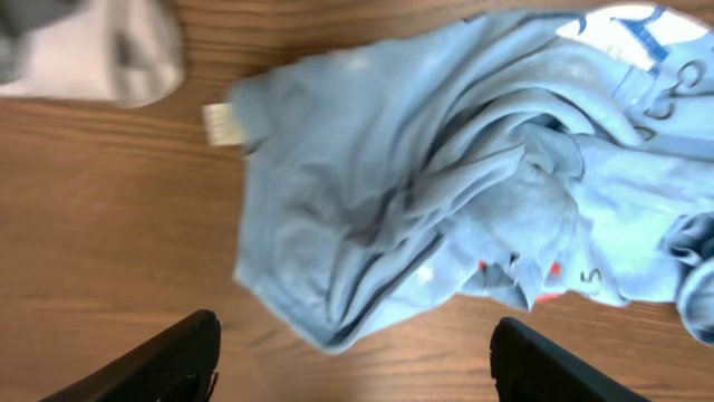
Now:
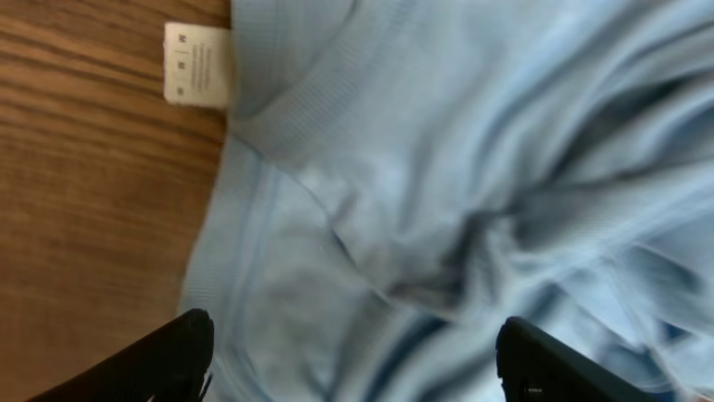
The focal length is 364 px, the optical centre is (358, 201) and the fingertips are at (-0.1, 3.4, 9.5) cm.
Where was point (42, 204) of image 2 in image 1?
[166, 204]
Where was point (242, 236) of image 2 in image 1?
[264, 212]
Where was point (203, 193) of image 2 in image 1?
[241, 191]
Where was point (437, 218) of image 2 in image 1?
[368, 193]
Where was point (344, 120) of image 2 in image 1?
[304, 143]
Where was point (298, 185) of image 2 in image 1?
[287, 182]
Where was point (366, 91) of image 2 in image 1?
[312, 126]
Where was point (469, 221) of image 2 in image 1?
[387, 193]
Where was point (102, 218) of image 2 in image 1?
[194, 208]
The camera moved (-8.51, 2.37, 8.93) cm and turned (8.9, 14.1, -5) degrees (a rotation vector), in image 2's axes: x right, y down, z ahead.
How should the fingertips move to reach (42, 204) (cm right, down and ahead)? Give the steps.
Same point in image 1: (166, 204)
Lens distortion: small
With the camera's turn undone = (166, 204) rotated by (-8.9, -14.1, 5) degrees = (26, 243)
Disparity in y = 243 - 204 = 39 px
Pixels from centre = 243 - 201 = 42 px
Depth = (focal length * move down - pixels from centre * move ahead) / disparity = (364 * 2.37 - 42 * 8.93) / 39 = (862.68 - 375.06) / 39 = 487.62 / 39 = 12.5 cm
Right of the camera = (x - centre x) * depth / focal length = (42 - 358) * 12.5 / 364 = -10.9 cm
Down from the camera = (y - centre y) * depth / focal length = (204 - 201) * 12.5 / 364 = 0.1 cm
Offset = (right, down, depth) - fingertips = (-10.9, 0.1, 12.5) - (-0.1, 3.4, 9.5) = (-10.8, -3.3, 3.0) cm
Between the fingers? no
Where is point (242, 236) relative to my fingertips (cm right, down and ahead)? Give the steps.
Same point in image 1: (264, 212)
Lens distortion: small
With the camera's turn undone = (264, 212) rotated by (-8.9, -14.1, 5) degrees = (154, 260)
Disparity in x = 154 - 242 = -88 px
Pixels from centre = 154 - 358 = -204 px
Depth = (focal length * move right - pixels from centre * move ahead) / disparity = (364 * (-8.51) - (-204) * 8.93) / (-88) = (-3097.64 - (-1821.72)) / (-88) = -1275.92 / (-88) = 14.5 cm
Right of the camera = (x - centre x) * depth / focal length = (242 - 358) * 14.5 / 364 = -4.6 cm
Down from the camera = (y - centre y) * depth / focal length = (236 - 201) * 14.5 / 364 = 1.4 cm
Offset = (right, down, depth) - fingertips = (-4.6, 1.4, 14.5) - (-0.1, 3.4, 9.5) = (-4.5, -2.0, 5.0) cm
Between the fingers? no
